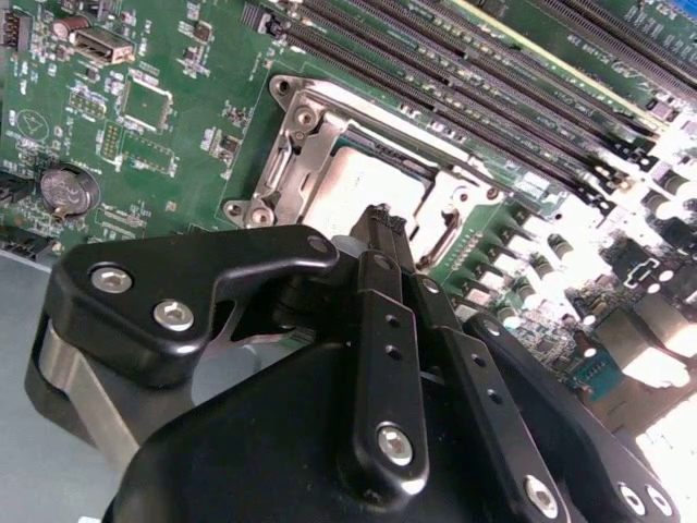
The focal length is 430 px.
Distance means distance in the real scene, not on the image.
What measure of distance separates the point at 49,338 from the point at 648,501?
0.363 feet

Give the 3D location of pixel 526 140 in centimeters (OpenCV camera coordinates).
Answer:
(6.9, -4.6, 16.6)

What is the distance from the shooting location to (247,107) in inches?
6.47

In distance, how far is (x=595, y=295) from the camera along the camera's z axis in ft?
0.675

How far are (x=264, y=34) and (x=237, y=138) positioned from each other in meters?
0.040

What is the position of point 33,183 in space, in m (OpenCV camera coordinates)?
(-0.135, -0.032, 0.183)

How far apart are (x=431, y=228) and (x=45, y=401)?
14.2 centimetres

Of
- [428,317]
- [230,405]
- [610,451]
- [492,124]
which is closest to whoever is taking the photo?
[230,405]

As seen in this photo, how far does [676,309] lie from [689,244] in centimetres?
3.2

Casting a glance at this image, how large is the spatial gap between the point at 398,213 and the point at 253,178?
0.202 feet

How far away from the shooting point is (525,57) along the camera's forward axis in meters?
0.148

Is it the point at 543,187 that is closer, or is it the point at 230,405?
the point at 230,405

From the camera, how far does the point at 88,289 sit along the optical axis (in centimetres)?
6.8

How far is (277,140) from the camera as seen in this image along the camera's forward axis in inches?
6.53

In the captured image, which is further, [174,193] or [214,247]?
[174,193]

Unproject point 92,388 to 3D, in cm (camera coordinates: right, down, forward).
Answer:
(-4.1, 2.1, 6.8)

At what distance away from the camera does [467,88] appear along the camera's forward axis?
0.155 metres

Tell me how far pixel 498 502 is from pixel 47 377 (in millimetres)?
79

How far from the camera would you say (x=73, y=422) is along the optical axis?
0.256 ft

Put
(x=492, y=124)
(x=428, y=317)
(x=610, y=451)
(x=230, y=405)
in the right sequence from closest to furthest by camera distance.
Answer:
(x=230, y=405)
(x=610, y=451)
(x=428, y=317)
(x=492, y=124)

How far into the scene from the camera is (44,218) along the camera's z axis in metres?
0.193

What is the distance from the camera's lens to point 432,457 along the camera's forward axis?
0.073 metres

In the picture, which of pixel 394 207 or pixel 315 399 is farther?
pixel 394 207
